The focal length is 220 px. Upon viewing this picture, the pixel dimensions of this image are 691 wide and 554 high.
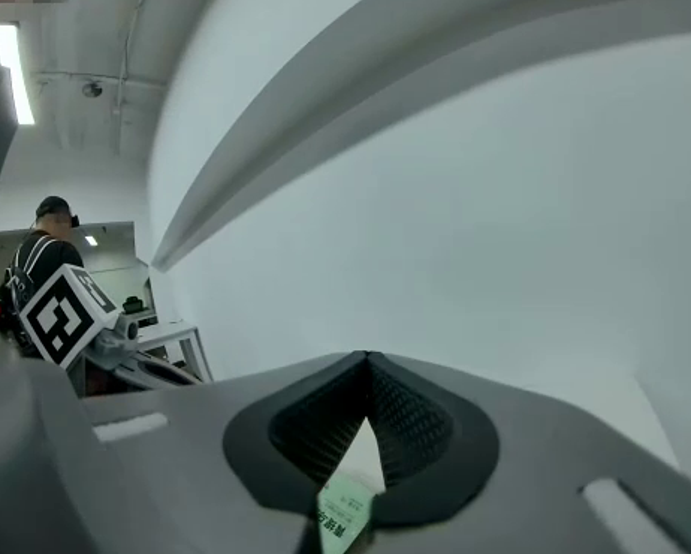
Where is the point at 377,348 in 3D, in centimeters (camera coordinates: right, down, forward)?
(7.6, 17.5, 54.5)

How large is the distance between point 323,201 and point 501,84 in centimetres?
47.7

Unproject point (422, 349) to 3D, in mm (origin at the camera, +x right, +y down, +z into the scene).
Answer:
(162, 160, 466)

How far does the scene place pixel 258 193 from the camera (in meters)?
0.77

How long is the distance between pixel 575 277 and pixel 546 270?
0.163ft

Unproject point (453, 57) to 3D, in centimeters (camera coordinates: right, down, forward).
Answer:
(20.2, -42.2, 28.2)

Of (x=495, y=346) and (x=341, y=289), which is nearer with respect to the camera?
(x=495, y=346)

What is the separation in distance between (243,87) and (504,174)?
26.62 inches

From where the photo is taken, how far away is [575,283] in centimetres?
25.6

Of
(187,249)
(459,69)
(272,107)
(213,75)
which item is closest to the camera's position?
(459,69)

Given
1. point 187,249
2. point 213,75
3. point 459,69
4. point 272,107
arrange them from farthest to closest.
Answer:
1. point 187,249
2. point 213,75
3. point 272,107
4. point 459,69

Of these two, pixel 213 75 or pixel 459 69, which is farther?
pixel 213 75

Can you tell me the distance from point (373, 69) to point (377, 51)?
2.10 inches

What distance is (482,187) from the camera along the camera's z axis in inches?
12.75

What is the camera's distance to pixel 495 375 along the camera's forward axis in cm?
37.0

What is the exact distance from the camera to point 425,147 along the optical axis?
0.37 meters

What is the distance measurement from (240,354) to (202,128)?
1.07m

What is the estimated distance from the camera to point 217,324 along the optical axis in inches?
52.66

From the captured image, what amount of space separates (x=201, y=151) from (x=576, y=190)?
3.471ft

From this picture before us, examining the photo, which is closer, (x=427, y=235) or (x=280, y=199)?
(x=427, y=235)

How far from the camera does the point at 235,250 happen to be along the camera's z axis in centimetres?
96.6

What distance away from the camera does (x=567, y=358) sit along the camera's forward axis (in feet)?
0.92

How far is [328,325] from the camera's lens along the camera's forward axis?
2.121ft
